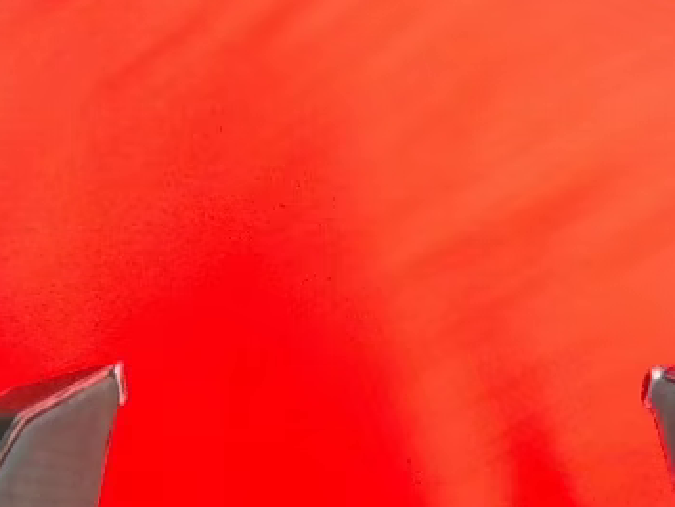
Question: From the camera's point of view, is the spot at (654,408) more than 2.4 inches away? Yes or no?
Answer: yes

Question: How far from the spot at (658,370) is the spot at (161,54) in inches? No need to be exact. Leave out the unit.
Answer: 8

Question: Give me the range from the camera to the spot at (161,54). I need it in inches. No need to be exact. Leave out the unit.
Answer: 10

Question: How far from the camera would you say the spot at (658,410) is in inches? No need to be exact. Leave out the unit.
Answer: 4

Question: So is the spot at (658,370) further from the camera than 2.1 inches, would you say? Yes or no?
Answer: yes

